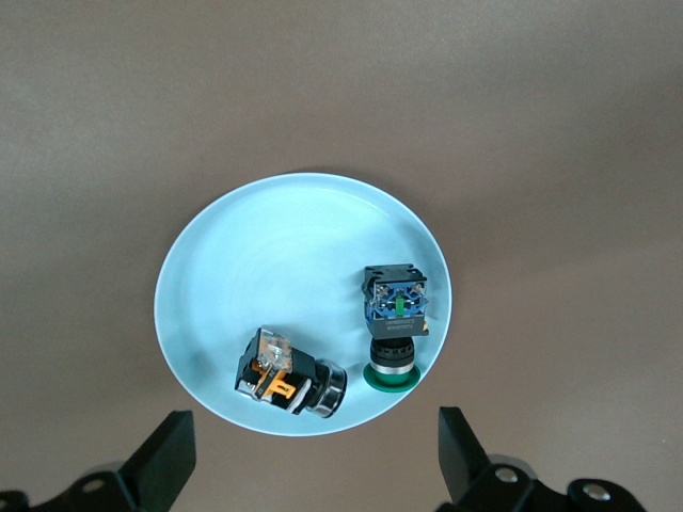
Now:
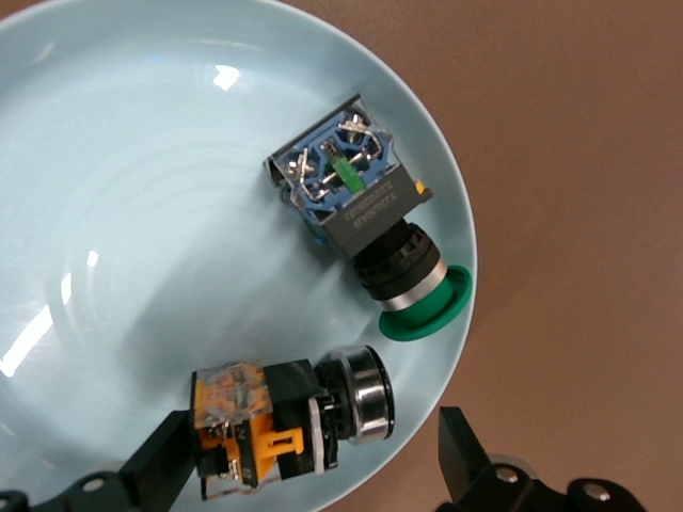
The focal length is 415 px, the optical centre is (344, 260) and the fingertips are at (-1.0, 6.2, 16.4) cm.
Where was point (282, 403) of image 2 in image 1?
[296, 372]
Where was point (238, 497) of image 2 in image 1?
[249, 398]
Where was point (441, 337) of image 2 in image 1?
[385, 396]
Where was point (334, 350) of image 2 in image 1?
[327, 361]
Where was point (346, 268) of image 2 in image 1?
[366, 333]
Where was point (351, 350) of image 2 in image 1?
[336, 367]
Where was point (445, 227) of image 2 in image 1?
[424, 348]
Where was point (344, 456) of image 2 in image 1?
[303, 413]
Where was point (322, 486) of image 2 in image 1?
[283, 420]
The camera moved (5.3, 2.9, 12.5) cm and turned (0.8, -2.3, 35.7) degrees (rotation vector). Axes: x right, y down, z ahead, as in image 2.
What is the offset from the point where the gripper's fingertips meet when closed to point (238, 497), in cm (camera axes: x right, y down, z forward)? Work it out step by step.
Same point in image 1: (249, 398)
Lens distortion: small
With the camera's turn undone = (249, 398) rotated by (-0.8, 2.3, -35.7) degrees = (365, 428)
Shift in x = 365 - 238 = 127 px
Pixels from centre = 365 - 344 = 21 px
Depth = (focal length * move right - pixels from centre * move ahead) / shift = (415 * 5.3 - 21 * 12.5) / 127 = (2199.5 - 262.5) / 127 = 1937 / 127 = 15.3 cm
Right of the camera = (x - centre x) * depth / focal length = (238 - 344) * 15.3 / 415 = -3.9 cm
Down from the camera = (y - centre y) * depth / focal length = (497 - 260) * 15.3 / 415 = 8.7 cm
Offset = (right, down, depth) - fingertips = (-3.9, 8.7, 15.3) - (-1.0, 6.2, 16.4) = (-2.9, 2.5, -1.1) cm
Would closing now pinch that exact spot? no
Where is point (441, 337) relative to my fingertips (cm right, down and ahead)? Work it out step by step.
Same point in image 1: (385, 396)
Lens distortion: small
With the camera's turn undone = (385, 396) rotated by (-0.8, 2.3, -35.7) degrees = (476, 348)
Shift in x = 476 - 441 = 35 px
Pixels from centre = 476 - 344 = 132 px
Depth = (focal length * move right - pixels from centre * move ahead) / shift = (415 * 5.3 - 132 * 12.5) / 35 = (2199.5 - 1650) / 35 = 549.5 / 35 = 15.7 cm
Right of the camera = (x - centre x) * depth / focal length = (441 - 344) * 15.7 / 415 = 3.7 cm
Down from the camera = (y - centre y) * depth / focal length = (337 - 260) * 15.7 / 415 = 2.9 cm
Offset = (right, down, depth) - fingertips = (3.7, 2.9, 15.7) - (-1.0, 6.2, 16.4) = (4.7, -3.3, -0.7) cm
Would closing now pinch that exact spot? no
